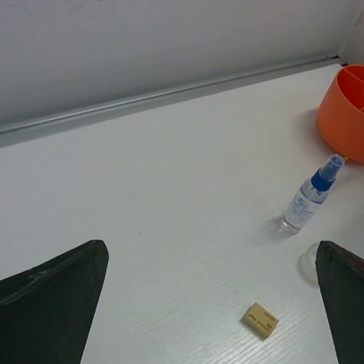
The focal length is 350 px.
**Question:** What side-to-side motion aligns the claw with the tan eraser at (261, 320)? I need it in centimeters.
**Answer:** Right by 4.6 centimeters.

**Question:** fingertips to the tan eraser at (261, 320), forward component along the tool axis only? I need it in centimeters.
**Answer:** 5.9 centimeters.

